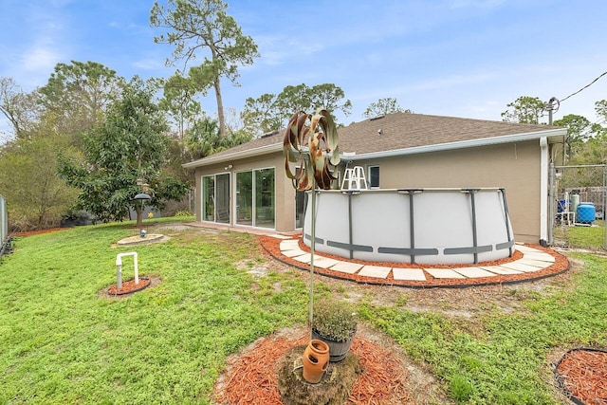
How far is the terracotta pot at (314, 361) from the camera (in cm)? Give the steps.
Endpoints: (321, 340), (307, 382)
Physical size ≈ 28.4 cm
Size in pixels = sqrt((321 - 307)^2 + (382 - 340)^2) = 44 px
Focal length ≈ 260 px
Distance from the camera = focal length * physical size / size in pixels = 260 * 28.4 / 44 = 167.8 cm
